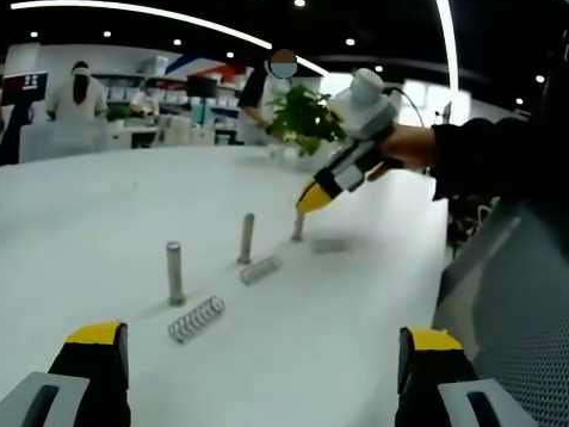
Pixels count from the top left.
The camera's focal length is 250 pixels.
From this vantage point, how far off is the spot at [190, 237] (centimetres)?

~32.0 cm.

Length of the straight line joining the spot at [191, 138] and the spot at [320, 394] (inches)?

~130.9 in.

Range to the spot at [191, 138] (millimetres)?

~3027 mm.

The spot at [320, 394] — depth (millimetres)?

~138 mm.

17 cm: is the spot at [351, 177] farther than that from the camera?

Yes.

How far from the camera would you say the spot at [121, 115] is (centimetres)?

~273.8 cm.

